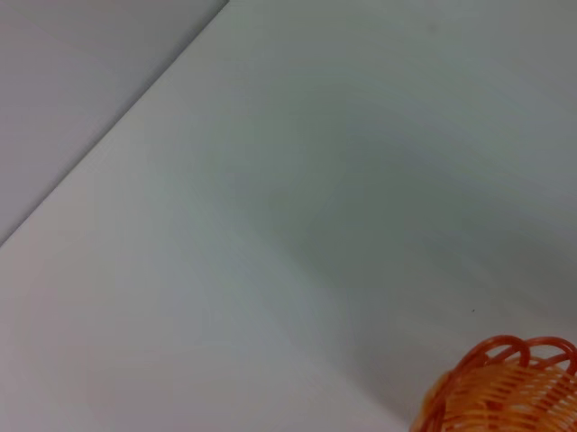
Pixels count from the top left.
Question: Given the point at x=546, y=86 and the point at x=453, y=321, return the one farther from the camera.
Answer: The point at x=546, y=86, by depth.

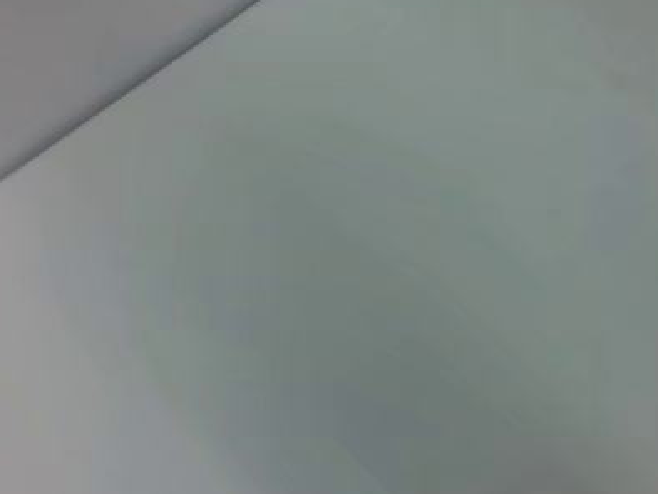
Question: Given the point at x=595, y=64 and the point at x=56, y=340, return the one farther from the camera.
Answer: The point at x=595, y=64, by depth.

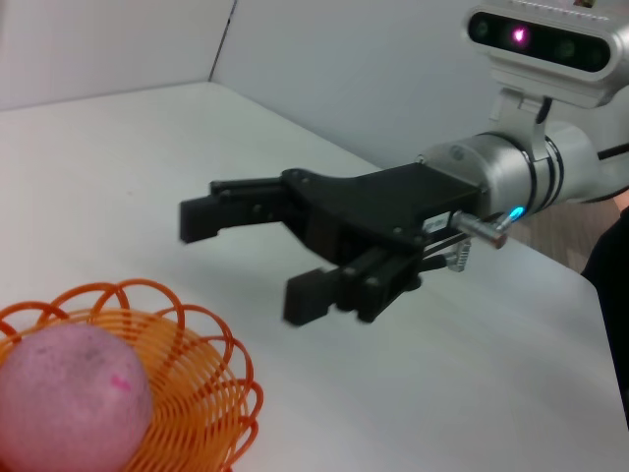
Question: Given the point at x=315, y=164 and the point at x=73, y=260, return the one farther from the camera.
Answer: The point at x=315, y=164, by depth.

